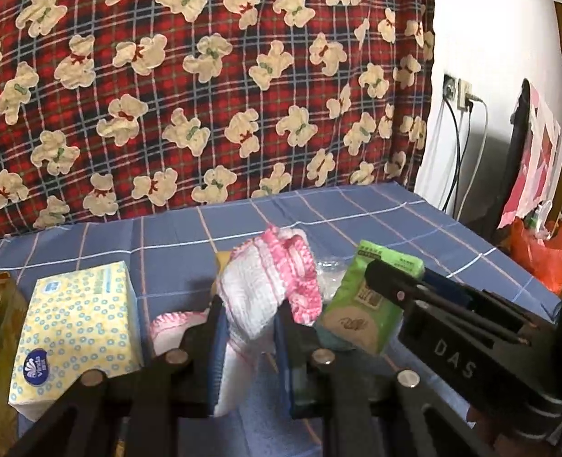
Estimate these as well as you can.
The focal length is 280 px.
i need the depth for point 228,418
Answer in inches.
Roughly 6.0 inches.

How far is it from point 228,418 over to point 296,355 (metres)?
About 0.120 metres, straight-line.

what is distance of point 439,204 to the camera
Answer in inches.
I'd estimate 29.5 inches.

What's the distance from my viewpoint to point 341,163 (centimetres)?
Its depth is about 53.2 centimetres.

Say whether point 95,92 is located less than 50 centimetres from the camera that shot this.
yes

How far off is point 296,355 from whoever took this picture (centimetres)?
About 7.9 centimetres.

